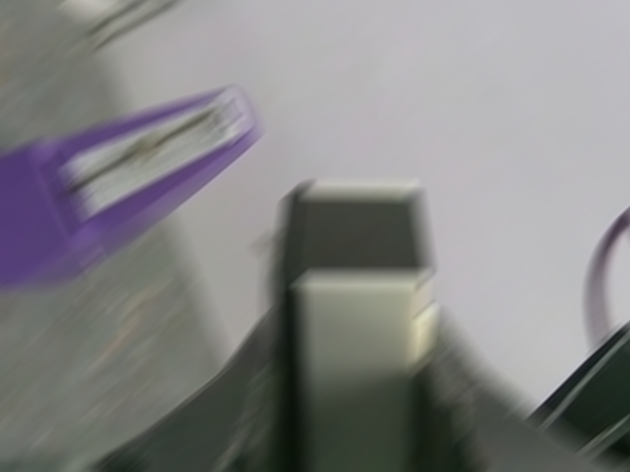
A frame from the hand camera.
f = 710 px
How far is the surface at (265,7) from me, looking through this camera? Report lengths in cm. Around 92.0 centimetres
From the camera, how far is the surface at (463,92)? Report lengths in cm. Around 84.0 centimetres
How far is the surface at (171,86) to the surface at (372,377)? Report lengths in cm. Around 88.1 centimetres
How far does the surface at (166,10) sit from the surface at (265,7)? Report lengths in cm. Around 13.6 centimetres
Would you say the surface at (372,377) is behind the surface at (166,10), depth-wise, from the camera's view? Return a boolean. False
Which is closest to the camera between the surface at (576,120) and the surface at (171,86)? The surface at (576,120)
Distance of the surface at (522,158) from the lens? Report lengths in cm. Around 81.3 centimetres
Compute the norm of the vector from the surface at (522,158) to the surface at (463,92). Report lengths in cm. Around 10.7 centimetres
